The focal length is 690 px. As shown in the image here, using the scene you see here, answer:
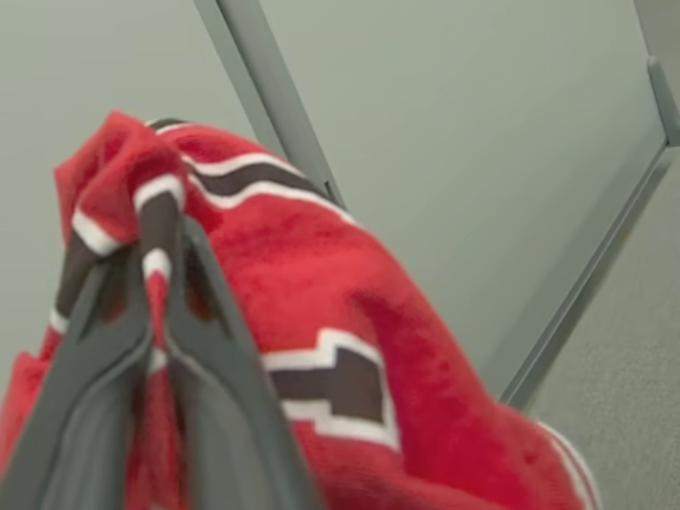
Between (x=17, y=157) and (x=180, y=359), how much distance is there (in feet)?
1.529

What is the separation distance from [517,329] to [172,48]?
676 millimetres

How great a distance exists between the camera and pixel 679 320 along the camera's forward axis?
0.625m

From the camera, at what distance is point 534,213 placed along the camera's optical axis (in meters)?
1.105

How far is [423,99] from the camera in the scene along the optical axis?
2.931ft

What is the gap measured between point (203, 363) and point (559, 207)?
1144 millimetres

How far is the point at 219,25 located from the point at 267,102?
0.323ft

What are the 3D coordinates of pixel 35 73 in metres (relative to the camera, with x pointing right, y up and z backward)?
(-0.232, 0.143, -0.486)

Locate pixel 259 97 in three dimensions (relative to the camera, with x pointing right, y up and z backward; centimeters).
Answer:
(-7.9, 16.2, -69.7)

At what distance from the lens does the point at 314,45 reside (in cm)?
74.4

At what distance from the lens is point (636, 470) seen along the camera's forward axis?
20.86 inches

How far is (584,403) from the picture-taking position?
0.595 metres

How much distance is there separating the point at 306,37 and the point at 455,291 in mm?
396

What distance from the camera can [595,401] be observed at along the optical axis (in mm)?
591

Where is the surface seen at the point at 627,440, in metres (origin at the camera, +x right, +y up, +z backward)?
(0.191, -0.127, -0.548)

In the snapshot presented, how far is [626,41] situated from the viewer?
136.1 cm

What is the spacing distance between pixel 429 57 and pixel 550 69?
316 millimetres

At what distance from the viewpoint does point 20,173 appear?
18.81 inches
